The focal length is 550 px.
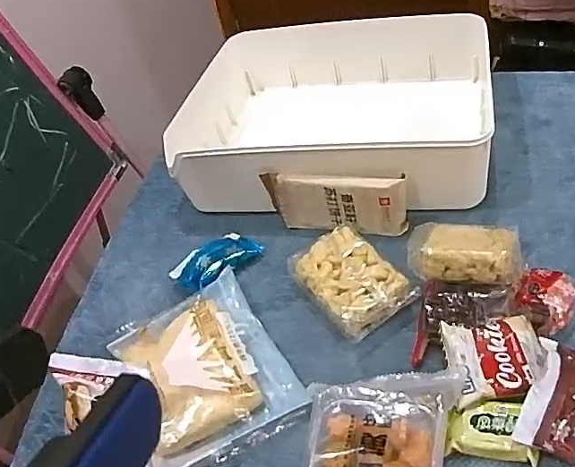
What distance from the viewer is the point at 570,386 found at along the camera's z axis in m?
0.32

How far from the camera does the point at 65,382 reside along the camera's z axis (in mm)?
379

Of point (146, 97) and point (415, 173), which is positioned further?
point (146, 97)

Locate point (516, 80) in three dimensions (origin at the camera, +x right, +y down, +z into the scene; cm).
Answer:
(27.1, -18.7, 60.1)

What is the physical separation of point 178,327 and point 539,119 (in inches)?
16.77

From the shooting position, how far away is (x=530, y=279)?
0.38 meters

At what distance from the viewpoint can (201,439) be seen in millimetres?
392

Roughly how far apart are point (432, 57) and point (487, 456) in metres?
0.47

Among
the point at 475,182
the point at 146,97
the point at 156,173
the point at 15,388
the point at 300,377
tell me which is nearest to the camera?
the point at 15,388

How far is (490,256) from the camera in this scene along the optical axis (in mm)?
389

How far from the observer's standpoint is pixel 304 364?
0.42 m

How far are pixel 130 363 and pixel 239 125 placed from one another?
35.0cm

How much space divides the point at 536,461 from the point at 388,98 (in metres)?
0.46

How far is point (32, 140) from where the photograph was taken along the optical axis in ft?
2.65

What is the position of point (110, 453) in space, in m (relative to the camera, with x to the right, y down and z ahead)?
(-0.035, 0.041, 0.094)

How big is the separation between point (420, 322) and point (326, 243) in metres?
0.10

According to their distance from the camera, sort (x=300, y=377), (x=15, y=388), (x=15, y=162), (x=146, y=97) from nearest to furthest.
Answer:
(x=15, y=388) < (x=300, y=377) < (x=15, y=162) < (x=146, y=97)

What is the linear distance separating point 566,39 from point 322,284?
1082mm

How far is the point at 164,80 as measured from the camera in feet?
5.17

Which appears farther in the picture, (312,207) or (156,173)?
(156,173)

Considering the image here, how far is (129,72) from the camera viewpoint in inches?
56.00

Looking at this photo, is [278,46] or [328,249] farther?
[278,46]

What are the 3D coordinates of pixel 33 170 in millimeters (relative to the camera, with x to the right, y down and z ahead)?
(-407, -95, 802)
